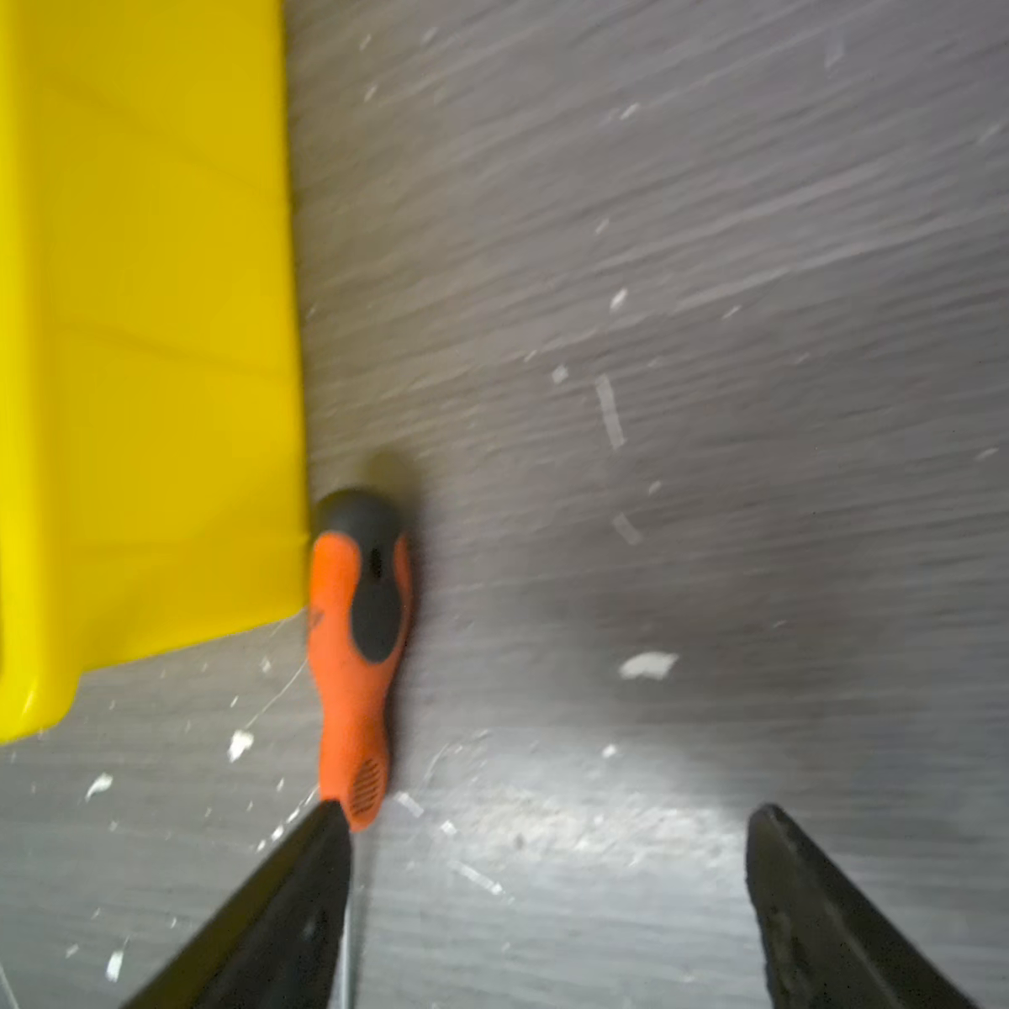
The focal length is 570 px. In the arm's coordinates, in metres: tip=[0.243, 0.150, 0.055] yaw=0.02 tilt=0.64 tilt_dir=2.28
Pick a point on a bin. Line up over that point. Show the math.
Bin: at (40, 502)
Spot straight below the gripper: (632, 732)
Gap right in the image ≈ -0.088 m
Gap up in the image ≈ 0.051 m
Image right, in the arm's axes = (cos(yaw), sin(yaw)) = (cos(0.02), sin(0.02)) = (1.000, 0.020)
Image up, in the arm's axes = (-sin(yaw), cos(yaw)) = (-0.020, 1.000)
Move = gap right × image right + gap up × image up = -0.088 × (1.000, 0.020) + 0.051 × (-0.020, 1.000) = (-0.089, 0.049) m
Goal = tip + move = (0.243, 0.150) + (-0.089, 0.049) = (0.154, 0.199) m
Length of the move = √((-0.089)² + 0.049²) = 0.102 m
Lined up already (within 0.02 m)? 0.102 ≥ 0.02, so no
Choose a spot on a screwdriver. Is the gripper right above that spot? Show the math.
Screwdriver: at (360, 583)
Spot straight below the gripper: (632, 732)
Gap right in the image ≈ -0.057 m
Gap up in the image ≈ 0.033 m
Image right, in the arm's axes = (cos(yaw), sin(yaw)) = (cos(0.02), sin(0.02)) = (1.000, 0.020)
Image up, in the arm's axes = (-sin(yaw), cos(yaw)) = (-0.020, 1.000)
Move = gap right × image right + gap up × image up = -0.057 × (1.000, 0.020) + 0.033 × (-0.020, 1.000) = (-0.058, 0.032) m
Goal = tip + move = (0.243, 0.150) + (-0.058, 0.032) = (0.185, 0.182) m
Length of the move = √((-0.058)² + 0.032²) = 0.066 m
Lined up (within 0.02 m)? 0.066 ≥ 0.02, so no
